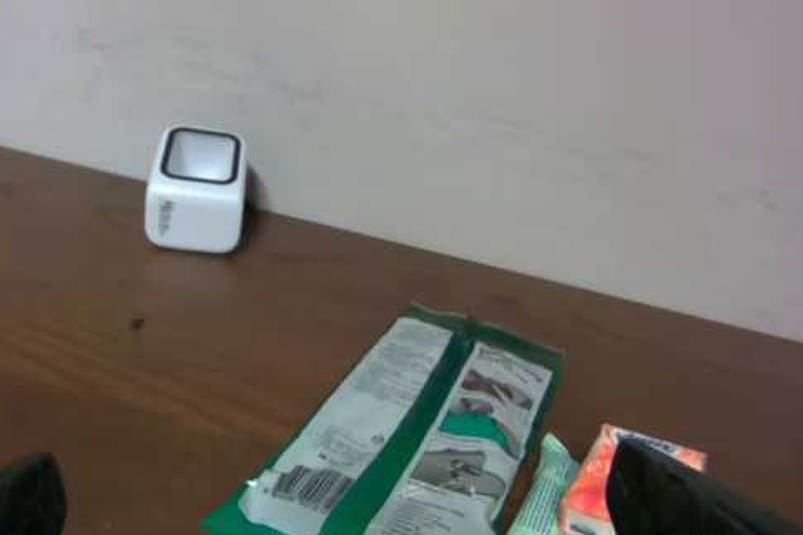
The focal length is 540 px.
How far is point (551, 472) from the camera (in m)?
0.310
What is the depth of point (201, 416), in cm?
33.6
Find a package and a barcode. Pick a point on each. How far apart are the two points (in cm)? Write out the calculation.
Package: at (366, 514), depth ≈ 26.6 cm
Barcode: at (315, 487), depth ≈ 28.1 cm
Difference across the image ≈ 2.7 cm
Depth difference = 28.1 - 26.6 = 1.5 cm
Total distance = √(difference across the image² + depth difference²) = √(2.7² + 1.5²) = 3.1 cm
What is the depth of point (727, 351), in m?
0.535
